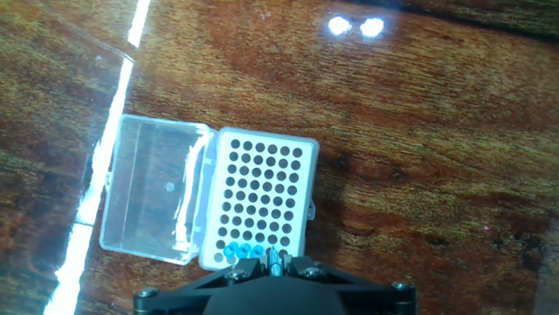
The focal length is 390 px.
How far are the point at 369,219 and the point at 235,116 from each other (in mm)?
163

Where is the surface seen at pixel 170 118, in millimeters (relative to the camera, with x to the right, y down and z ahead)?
(-110, -35, 388)

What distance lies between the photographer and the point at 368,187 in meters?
0.378

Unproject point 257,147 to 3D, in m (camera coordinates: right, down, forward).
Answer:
(-0.021, -0.005, 0.327)

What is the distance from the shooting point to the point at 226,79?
0.388 meters

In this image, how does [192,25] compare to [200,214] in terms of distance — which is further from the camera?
[192,25]

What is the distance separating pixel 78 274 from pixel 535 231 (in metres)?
0.438

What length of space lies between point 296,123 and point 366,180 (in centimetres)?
8.7

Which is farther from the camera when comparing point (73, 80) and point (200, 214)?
point (73, 80)

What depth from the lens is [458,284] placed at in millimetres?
371

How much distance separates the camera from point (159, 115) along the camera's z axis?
38.9 cm

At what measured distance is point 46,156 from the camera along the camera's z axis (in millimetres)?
392

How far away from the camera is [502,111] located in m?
0.376

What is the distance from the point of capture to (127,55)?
39.3 centimetres

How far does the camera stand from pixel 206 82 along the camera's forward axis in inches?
15.31

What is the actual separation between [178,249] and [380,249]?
0.193 m

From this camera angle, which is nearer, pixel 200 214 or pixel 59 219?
pixel 200 214

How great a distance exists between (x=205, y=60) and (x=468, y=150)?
267 millimetres

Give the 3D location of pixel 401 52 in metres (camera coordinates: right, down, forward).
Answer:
(0.115, -0.097, 0.381)

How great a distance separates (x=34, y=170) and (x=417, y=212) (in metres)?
0.376

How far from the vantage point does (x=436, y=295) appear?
0.371 meters
